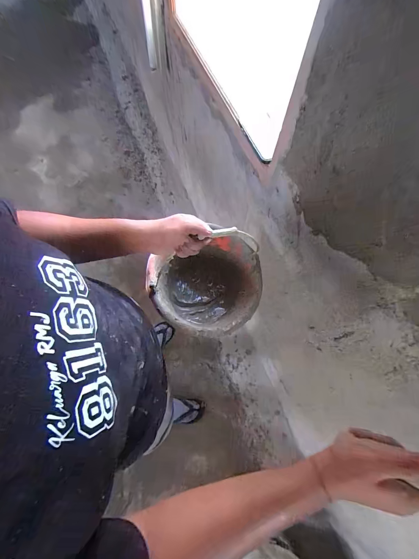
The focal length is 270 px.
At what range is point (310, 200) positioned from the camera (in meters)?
0.51

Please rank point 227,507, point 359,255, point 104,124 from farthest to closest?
1. point 104,124
2. point 359,255
3. point 227,507

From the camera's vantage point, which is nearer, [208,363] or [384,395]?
[384,395]

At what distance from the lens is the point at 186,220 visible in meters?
0.46

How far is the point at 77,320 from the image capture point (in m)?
0.30

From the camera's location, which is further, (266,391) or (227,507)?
(266,391)

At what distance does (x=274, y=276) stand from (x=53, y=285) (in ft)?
2.01

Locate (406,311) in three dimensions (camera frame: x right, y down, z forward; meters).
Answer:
(0.276, 0.045, 0.381)

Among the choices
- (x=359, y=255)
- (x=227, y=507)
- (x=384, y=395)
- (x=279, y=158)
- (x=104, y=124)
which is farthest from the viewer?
(x=104, y=124)

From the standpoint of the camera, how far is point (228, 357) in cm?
139.2

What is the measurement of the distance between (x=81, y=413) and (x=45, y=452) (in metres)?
0.04

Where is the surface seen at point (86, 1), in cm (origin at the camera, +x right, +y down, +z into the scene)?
(-79.7, -180.4, 175.7)

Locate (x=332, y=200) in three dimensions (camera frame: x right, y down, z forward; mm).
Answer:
(214, -138, 473)

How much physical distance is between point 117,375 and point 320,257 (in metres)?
0.42

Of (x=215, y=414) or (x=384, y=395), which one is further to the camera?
(x=215, y=414)

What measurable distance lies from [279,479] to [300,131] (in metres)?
0.53

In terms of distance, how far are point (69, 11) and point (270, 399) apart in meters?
2.75

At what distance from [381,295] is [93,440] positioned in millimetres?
424

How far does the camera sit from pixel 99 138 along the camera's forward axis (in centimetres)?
173.0

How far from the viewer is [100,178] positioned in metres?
1.74

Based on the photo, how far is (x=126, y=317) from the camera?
0.41 meters

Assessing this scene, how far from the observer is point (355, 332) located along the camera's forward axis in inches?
20.07

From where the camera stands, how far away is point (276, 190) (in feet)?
1.96
